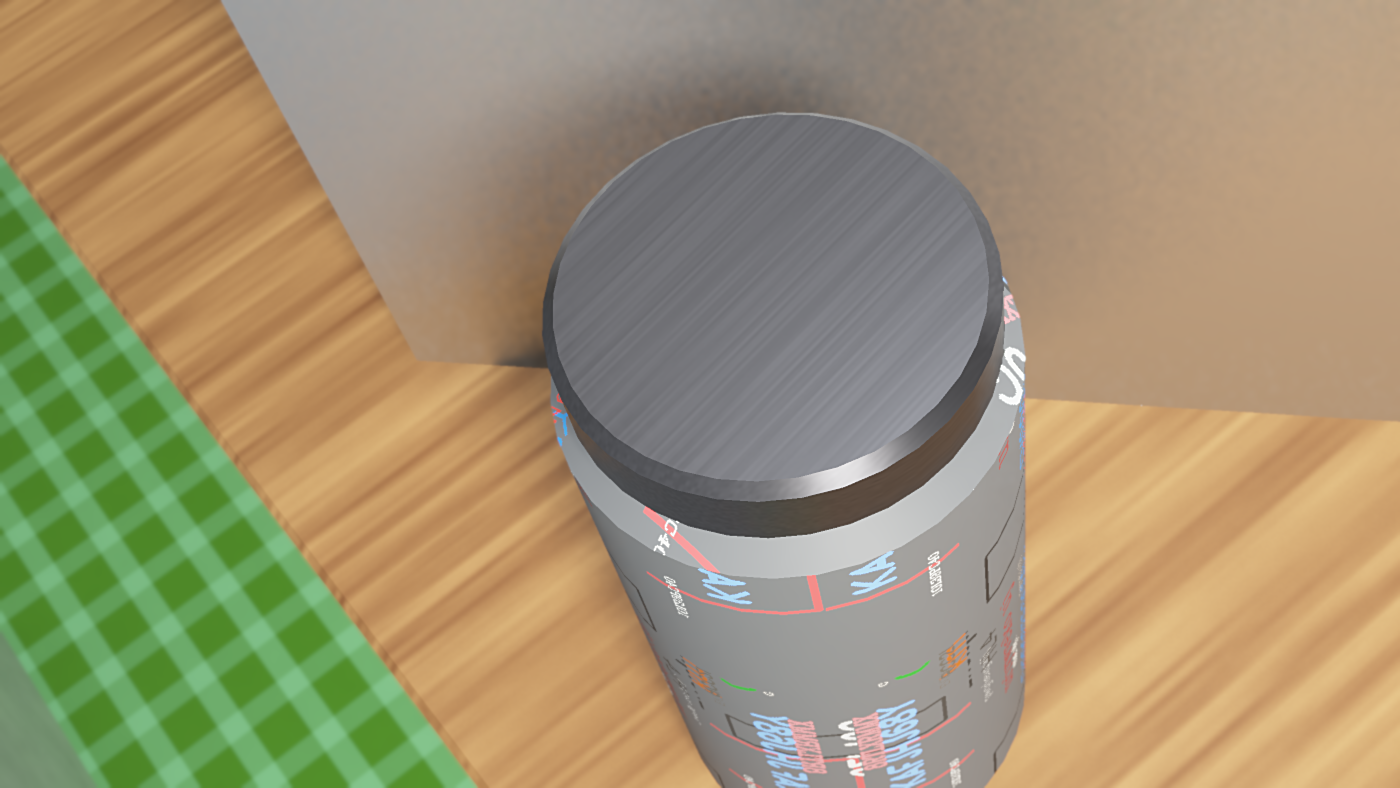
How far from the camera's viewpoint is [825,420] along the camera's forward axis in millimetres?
244

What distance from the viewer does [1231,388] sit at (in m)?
0.40

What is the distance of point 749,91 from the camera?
336 millimetres

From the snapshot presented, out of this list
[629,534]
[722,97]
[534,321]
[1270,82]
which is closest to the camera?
[629,534]

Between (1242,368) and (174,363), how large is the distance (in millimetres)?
257

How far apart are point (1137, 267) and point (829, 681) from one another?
123 mm

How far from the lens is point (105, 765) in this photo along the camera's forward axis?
4.425 feet

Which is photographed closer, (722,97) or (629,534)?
(629,534)

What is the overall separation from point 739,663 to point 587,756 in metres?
0.11

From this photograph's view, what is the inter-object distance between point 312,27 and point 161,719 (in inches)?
43.98

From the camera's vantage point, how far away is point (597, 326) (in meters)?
0.26

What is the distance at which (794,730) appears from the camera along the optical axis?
308mm

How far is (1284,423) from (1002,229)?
90mm

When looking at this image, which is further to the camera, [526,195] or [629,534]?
[526,195]

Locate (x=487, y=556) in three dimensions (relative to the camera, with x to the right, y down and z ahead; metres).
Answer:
(-0.048, 0.037, 0.415)

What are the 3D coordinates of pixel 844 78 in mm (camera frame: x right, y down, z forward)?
(26, -57, 328)

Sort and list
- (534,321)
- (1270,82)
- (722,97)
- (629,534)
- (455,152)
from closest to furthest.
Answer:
(629,534), (1270,82), (722,97), (455,152), (534,321)

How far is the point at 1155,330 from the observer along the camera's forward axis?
1.254 feet

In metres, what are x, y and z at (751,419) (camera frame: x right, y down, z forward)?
(0.007, 0.003, 0.246)

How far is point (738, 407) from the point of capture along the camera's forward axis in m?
0.25

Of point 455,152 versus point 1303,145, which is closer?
point 1303,145

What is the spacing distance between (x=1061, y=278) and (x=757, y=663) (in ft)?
0.42

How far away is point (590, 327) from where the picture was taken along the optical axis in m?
0.26
